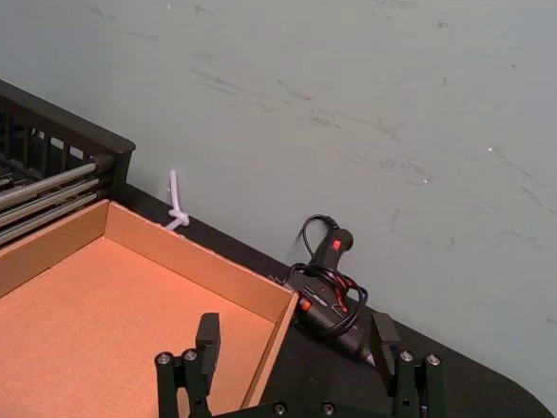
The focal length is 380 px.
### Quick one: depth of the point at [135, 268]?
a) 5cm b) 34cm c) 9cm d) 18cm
b

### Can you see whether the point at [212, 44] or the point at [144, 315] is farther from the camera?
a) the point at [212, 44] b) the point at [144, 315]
a

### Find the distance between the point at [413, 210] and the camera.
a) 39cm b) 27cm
a

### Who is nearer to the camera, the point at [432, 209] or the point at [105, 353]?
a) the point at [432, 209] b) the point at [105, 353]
b

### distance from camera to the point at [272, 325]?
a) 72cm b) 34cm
b

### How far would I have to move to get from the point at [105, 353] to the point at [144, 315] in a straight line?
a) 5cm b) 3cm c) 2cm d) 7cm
a

